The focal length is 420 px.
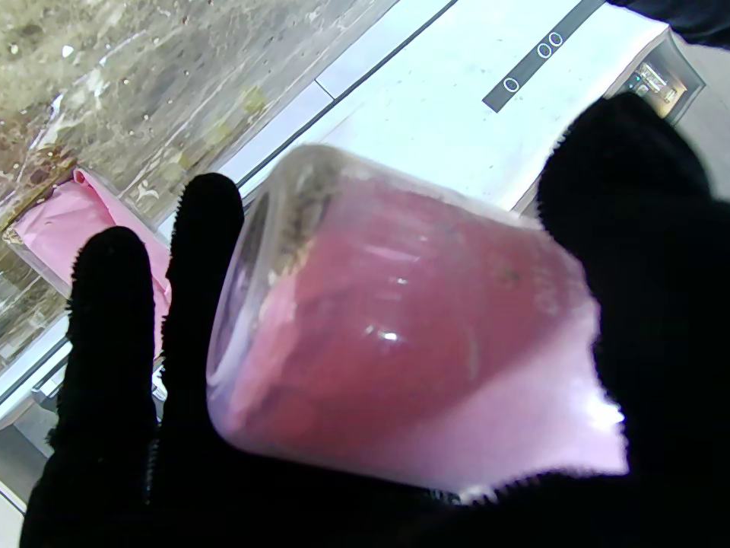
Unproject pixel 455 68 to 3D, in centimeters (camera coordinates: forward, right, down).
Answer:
(75.3, 15.5, -36.0)

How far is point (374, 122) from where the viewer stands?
68.8 centimetres

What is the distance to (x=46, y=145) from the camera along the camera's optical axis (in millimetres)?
171

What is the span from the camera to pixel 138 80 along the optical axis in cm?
19.4

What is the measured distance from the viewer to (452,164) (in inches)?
28.55

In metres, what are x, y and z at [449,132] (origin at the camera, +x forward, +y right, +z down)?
(0.731, 0.140, -0.242)

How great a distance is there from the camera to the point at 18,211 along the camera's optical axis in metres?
0.192

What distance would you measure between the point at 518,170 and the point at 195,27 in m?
0.667

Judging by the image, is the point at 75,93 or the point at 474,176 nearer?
the point at 75,93

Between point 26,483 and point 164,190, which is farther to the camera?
point 26,483

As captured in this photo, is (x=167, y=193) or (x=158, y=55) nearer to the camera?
(x=158, y=55)

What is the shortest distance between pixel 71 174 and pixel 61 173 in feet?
0.034

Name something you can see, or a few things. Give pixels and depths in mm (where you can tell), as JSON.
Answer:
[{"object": "pink cloth", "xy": [64, 221], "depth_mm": 198}, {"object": "small pink see-through cup", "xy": [398, 326]}]

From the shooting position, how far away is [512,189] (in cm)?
75.7

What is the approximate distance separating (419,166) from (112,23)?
23.33 inches

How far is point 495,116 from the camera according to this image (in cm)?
76.6

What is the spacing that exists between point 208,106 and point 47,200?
0.470 ft

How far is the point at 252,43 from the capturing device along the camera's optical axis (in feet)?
0.899
